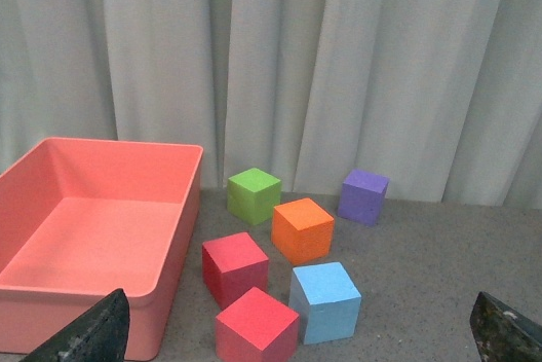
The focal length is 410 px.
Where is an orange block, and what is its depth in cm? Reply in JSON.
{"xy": [302, 229], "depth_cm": 52.9}
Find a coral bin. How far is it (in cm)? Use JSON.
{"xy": [89, 218], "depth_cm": 62.2}
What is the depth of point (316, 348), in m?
0.446
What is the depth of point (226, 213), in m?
0.663
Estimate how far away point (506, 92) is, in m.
0.628
